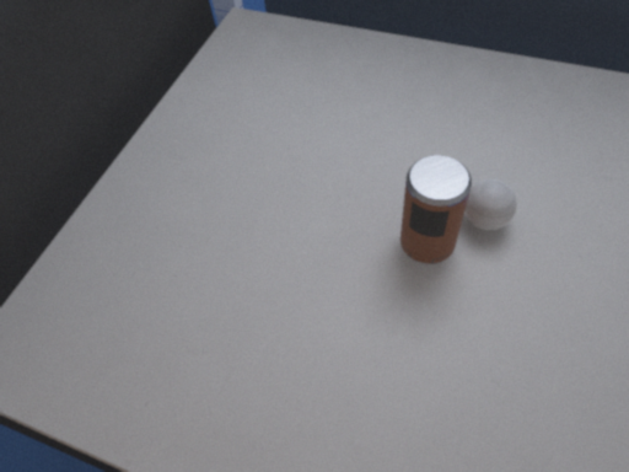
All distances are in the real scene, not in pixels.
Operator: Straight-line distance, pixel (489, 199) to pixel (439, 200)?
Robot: 0.106 metres
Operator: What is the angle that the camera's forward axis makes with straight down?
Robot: 34°
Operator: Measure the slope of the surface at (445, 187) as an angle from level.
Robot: 0°
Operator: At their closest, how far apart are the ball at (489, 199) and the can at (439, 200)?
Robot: 0.017 metres
